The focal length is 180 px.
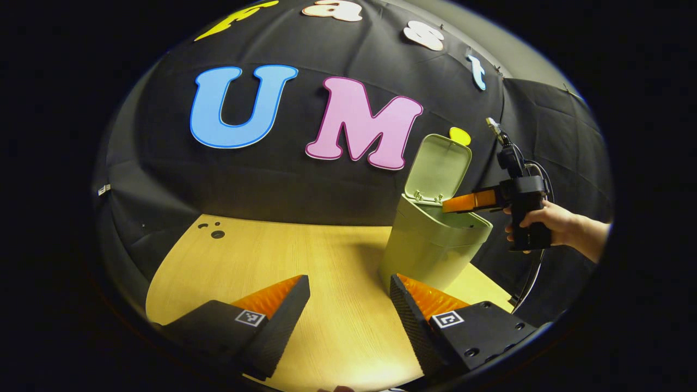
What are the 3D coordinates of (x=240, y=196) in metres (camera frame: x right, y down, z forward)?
(-0.386, -0.017, 0.534)

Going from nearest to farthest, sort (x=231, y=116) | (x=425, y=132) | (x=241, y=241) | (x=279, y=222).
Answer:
1. (x=231, y=116)
2. (x=241, y=241)
3. (x=425, y=132)
4. (x=279, y=222)

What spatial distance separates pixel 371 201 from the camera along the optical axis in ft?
2.199

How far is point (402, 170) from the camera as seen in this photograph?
62.9cm

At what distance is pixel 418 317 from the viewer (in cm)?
7.4

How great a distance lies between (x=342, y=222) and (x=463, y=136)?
2.275 feet

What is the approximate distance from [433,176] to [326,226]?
0.461 meters

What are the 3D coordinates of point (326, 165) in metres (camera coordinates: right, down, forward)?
(-0.075, -0.129, 0.549)

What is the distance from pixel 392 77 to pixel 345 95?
0.633 feet

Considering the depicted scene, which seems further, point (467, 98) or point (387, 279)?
point (467, 98)

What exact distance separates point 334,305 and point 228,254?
13.81 inches

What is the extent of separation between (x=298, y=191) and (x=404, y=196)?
0.350 metres

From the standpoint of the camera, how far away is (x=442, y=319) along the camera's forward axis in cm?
6.0

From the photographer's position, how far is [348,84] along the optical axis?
0.417m

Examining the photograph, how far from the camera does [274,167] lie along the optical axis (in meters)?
0.507

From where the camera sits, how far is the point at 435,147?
1.294 feet

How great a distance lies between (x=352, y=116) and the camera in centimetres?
47.7

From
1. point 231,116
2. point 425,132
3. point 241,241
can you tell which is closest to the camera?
point 231,116

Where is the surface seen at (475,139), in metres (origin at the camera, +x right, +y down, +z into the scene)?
(0.624, -0.347, 0.645)

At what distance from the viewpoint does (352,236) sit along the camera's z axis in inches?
26.54

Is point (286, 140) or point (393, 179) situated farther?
point (393, 179)

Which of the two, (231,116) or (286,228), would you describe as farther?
(286,228)

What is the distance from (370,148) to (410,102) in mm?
249
